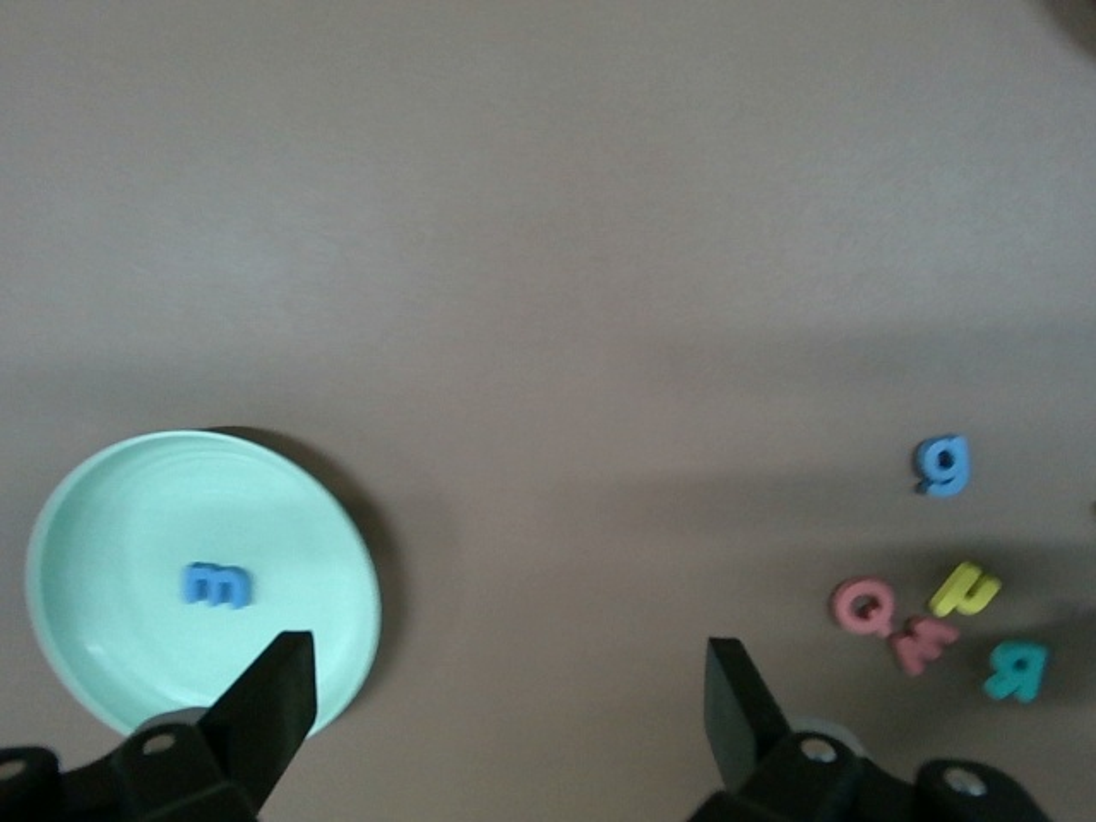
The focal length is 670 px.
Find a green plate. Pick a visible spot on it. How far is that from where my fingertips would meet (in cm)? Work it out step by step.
Where the fingertips would meet: at (511, 669), depth ≈ 16.4 cm
Green plate: at (165, 504), depth ≈ 38.6 cm
Ahead = object depth - fingertip depth = 38.6 - 16.4 = 22.2 cm
Right of the fingertips ≈ -21.7 cm
Down from the fingertips ≈ -1.2 cm
Distance = sqrt(ahead^2 + right^2 + down^2) = sqrt(22.2^2 + (-21.7)^2 + (-1.2)^2) = 31.1 cm
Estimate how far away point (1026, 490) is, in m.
0.378
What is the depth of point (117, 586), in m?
0.395
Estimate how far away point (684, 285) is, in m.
0.362
